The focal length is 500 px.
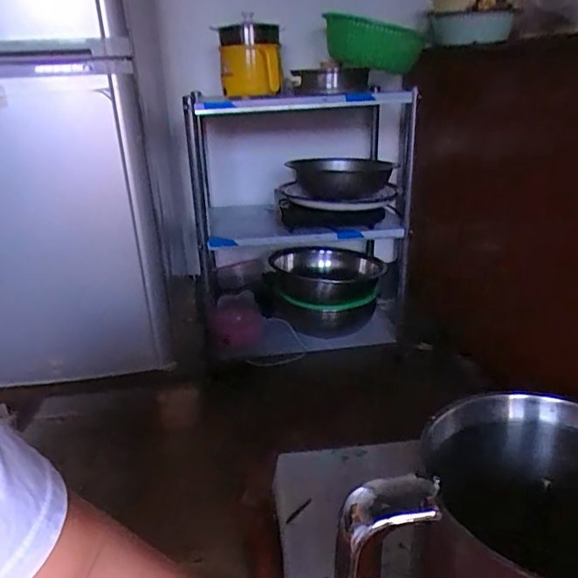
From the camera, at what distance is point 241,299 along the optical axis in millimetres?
1522

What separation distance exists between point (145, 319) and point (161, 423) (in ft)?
0.992

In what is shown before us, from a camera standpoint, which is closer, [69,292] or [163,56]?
[69,292]

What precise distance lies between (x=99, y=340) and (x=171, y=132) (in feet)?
2.024

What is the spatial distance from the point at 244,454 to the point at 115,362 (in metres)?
0.404

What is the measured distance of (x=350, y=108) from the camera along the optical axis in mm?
1256

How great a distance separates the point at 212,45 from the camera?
4.325 ft

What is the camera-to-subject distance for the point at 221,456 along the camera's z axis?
128.8cm

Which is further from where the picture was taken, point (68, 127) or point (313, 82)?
point (313, 82)

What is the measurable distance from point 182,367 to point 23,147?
63.1cm

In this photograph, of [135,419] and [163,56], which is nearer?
[135,419]

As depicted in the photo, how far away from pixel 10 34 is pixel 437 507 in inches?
40.44

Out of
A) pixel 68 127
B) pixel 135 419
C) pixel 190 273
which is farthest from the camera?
pixel 190 273

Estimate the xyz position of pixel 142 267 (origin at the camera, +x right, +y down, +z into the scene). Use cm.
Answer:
(-32.5, -4.7, 111.6)

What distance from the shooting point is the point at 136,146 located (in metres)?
1.005

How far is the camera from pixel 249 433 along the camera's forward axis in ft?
4.267

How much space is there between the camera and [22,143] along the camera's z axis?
3.162 ft

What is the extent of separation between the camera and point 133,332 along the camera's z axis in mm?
1145

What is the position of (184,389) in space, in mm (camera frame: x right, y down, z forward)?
(-271, 262, 1306)

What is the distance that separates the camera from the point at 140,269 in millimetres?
1114

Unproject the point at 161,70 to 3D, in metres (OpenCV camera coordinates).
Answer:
(-0.357, -0.614, 1.411)

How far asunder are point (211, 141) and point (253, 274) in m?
0.477

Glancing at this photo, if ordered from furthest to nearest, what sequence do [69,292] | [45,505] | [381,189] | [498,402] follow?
1. [381,189]
2. [69,292]
3. [498,402]
4. [45,505]
